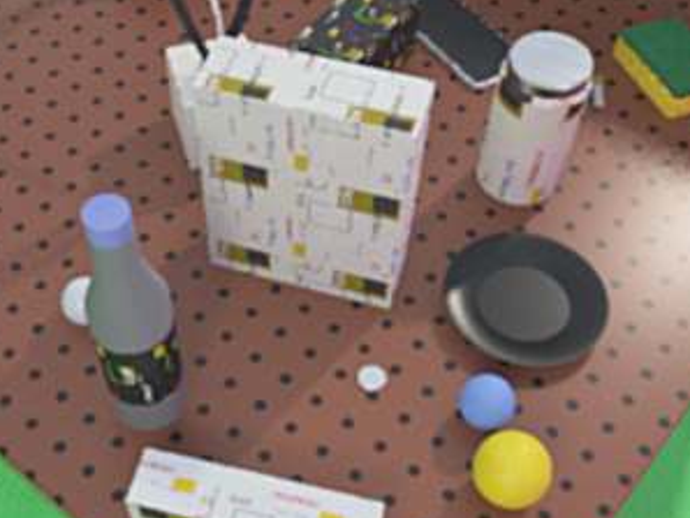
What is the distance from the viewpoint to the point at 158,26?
103.7 centimetres

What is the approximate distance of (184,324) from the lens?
0.802m

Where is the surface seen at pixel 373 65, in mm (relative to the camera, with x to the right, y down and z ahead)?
(27, -187, 944)

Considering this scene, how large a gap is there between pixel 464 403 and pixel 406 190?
172mm

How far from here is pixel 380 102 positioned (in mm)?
677

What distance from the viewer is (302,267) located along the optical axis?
31.92 inches

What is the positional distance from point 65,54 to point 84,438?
459 millimetres

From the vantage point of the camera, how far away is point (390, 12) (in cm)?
94.5

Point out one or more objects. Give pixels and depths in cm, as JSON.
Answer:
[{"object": "ball", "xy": [512, 470], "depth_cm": 67.8}, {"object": "box", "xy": [309, 167], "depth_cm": 71.3}, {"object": "plate", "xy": [526, 299], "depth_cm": 83.3}]

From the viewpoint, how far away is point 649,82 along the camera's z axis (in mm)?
993

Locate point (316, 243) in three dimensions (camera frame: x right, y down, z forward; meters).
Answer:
(-0.024, -0.012, 0.781)

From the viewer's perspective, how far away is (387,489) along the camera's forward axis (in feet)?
2.363

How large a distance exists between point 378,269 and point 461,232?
0.422 ft

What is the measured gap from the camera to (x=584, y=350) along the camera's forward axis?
0.791m
